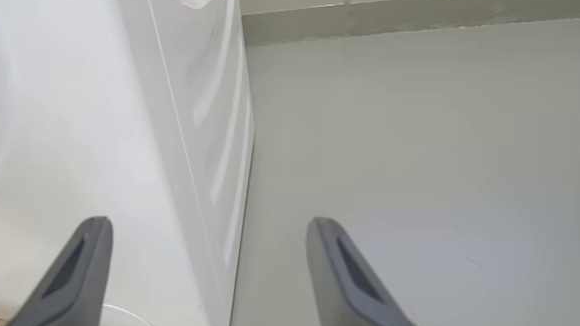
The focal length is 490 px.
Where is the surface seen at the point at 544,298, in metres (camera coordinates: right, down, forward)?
(0.259, 0.140, 0.566)

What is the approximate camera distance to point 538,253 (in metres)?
0.612

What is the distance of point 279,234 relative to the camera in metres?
0.650

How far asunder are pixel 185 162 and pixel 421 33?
79.1 cm

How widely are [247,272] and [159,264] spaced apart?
0.755ft

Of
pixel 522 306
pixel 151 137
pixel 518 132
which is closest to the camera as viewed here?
pixel 151 137

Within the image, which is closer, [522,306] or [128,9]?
[128,9]

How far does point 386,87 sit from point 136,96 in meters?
0.675

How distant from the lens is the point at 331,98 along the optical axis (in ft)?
2.904

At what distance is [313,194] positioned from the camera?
27.84 inches

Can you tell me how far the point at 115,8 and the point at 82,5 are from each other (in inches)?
0.68

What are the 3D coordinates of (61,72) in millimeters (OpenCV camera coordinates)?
(-131, -53, 266)

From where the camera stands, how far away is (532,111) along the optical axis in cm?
82.3

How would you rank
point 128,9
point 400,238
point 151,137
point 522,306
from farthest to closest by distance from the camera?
point 400,238 → point 522,306 → point 151,137 → point 128,9

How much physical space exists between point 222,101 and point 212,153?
7.2cm

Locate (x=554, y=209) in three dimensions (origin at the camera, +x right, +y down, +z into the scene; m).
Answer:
(0.314, 0.056, 0.662)

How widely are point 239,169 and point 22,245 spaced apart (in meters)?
0.307

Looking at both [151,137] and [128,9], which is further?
[151,137]

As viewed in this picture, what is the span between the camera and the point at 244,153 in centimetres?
67.5

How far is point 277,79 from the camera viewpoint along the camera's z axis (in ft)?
3.107

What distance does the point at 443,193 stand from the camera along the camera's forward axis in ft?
2.283

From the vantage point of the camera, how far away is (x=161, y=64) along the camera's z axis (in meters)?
0.307

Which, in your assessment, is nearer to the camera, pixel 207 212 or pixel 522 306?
pixel 207 212
